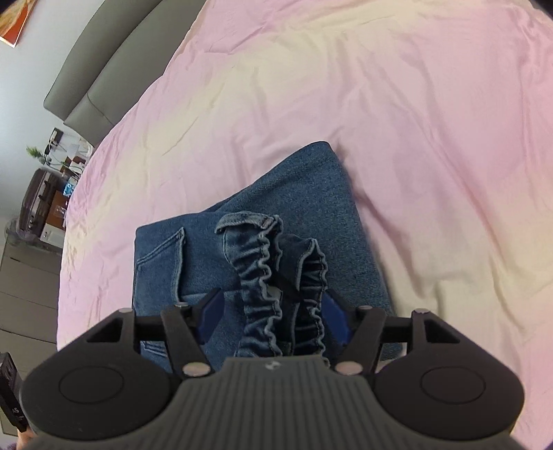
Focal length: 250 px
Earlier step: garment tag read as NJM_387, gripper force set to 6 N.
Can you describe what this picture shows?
A black robot gripper is over a dark blue, partly folded piece of clothing lying on a pale pink sheet.

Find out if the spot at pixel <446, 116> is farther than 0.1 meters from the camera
Yep

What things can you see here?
Dark blue clothing, pale pink sheet, black gripper, grey padded edge

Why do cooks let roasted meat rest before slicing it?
Resting helps the meat keep more of its juices when it is cut.

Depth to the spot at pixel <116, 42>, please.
About 0.733 meters

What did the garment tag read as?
NJM_387

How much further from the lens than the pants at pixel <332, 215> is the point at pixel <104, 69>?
About 0.571 meters

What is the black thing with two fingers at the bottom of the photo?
It is the robot's gripper.

